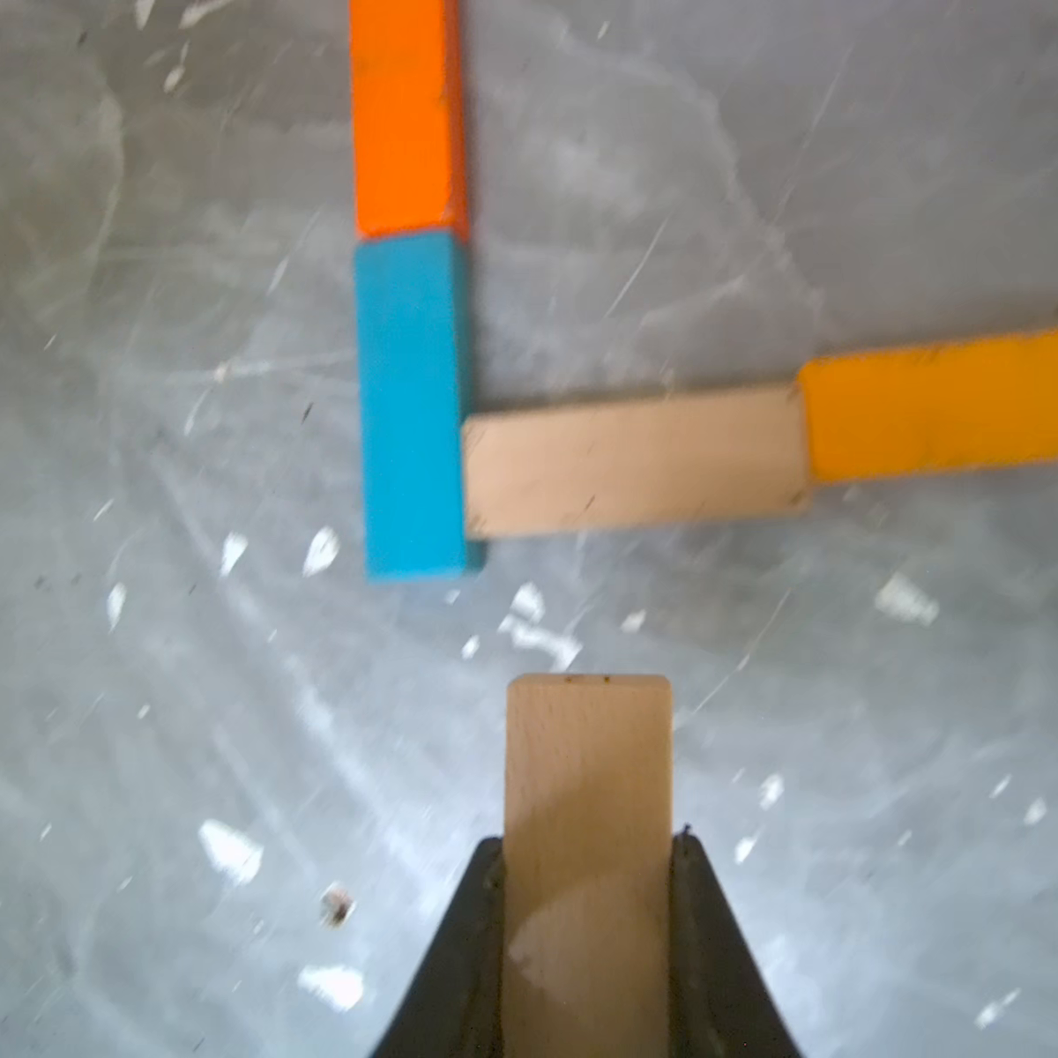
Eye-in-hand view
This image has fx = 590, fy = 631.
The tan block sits 155 millimetres from the camera.
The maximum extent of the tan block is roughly 90 millimetres.
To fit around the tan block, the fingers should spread 31 millimetres.
